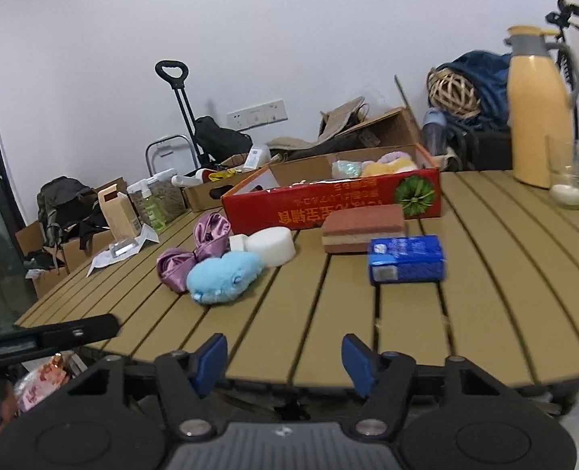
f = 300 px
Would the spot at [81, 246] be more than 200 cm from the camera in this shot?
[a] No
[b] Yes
a
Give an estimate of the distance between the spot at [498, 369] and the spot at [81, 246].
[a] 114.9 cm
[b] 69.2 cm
a
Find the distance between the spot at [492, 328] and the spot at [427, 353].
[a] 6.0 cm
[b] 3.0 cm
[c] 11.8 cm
a
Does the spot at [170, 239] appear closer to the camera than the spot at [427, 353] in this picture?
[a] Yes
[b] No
b
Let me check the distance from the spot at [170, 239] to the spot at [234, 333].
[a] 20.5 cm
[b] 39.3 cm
b
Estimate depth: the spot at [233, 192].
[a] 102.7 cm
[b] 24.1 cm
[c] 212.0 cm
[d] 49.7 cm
d
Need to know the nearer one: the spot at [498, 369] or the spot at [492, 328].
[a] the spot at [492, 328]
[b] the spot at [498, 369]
b
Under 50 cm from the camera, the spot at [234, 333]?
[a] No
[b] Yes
b
